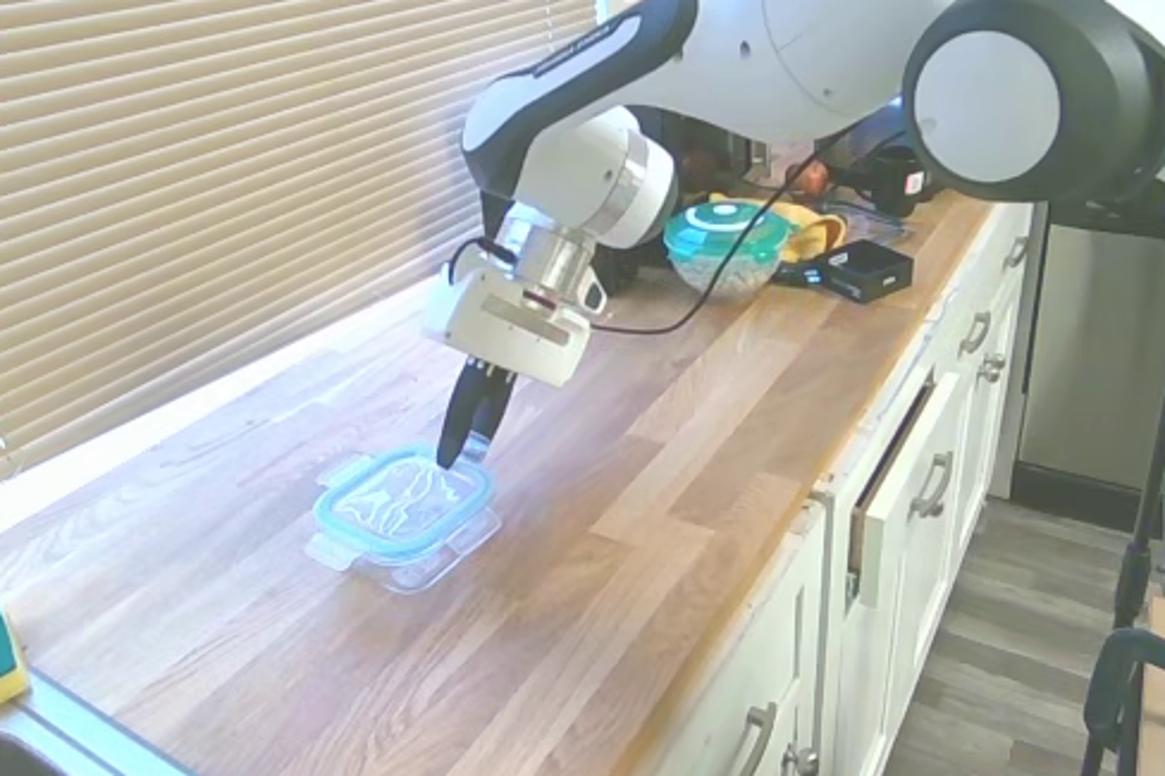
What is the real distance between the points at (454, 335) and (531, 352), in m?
0.10
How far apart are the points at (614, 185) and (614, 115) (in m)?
0.10
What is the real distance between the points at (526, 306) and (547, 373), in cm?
8.2
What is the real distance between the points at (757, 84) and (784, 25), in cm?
3.9
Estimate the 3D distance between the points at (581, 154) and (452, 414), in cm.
26.8
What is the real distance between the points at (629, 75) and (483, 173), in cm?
15.9
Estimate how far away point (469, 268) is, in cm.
77.3
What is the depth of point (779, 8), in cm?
54.9
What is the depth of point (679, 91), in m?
0.60
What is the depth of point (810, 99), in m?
0.56
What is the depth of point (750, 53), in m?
0.56
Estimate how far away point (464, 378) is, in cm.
83.0
